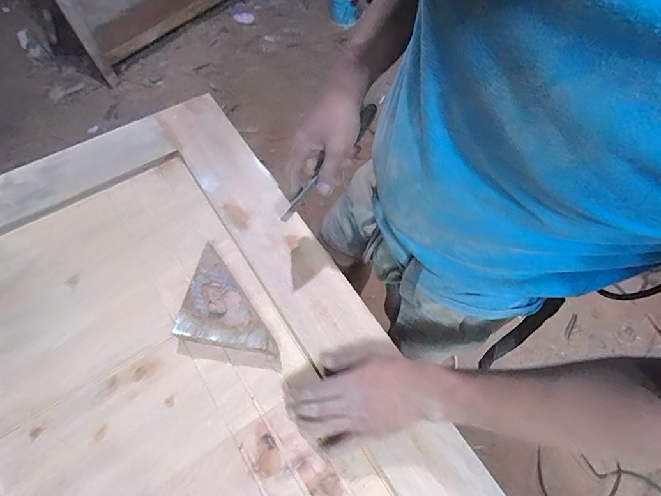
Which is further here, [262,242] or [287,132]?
[287,132]

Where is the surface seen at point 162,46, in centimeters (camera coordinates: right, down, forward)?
(-100.0, -121.0, 244.0)

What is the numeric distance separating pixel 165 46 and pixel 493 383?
2715 mm

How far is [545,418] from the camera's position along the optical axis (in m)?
0.333

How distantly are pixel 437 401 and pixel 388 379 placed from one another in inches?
2.23

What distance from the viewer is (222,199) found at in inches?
25.12

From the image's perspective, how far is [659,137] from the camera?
0.535ft

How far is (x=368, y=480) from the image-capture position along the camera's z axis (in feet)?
1.500

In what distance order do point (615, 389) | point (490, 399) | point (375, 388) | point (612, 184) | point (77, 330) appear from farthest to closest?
point (77, 330) → point (375, 388) → point (490, 399) → point (615, 389) → point (612, 184)

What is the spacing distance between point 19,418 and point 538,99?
0.638 meters

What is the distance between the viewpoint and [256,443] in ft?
1.578

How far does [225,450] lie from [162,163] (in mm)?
460

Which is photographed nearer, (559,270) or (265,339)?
(559,270)

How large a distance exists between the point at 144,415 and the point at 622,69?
56.4 cm

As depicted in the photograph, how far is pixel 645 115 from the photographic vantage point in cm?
16.4

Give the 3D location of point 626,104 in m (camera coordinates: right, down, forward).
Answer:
(0.135, -0.065, 0.168)

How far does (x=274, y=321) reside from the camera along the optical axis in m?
0.550

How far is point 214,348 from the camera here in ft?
1.744

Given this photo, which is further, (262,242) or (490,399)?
(262,242)

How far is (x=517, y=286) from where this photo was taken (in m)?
0.380

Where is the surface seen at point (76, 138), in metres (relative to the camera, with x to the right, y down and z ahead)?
(-1.309, -0.568, 2.139)

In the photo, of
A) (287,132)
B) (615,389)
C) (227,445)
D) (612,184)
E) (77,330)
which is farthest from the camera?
(287,132)

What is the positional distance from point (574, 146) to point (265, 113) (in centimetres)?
218.9
